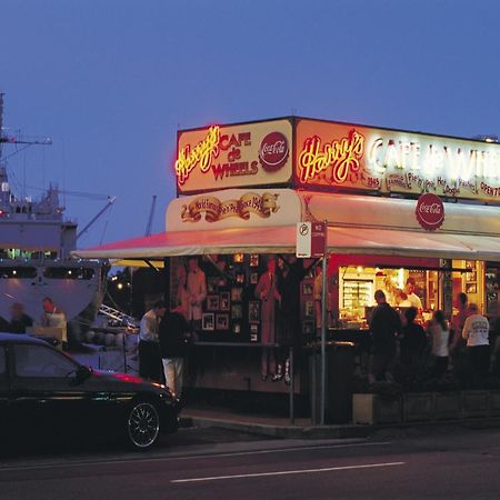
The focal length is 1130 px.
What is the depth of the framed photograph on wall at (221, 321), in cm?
2097.7
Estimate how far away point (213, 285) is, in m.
21.312
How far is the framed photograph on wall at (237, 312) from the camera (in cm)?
2075.0
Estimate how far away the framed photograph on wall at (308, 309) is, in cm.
1990.6
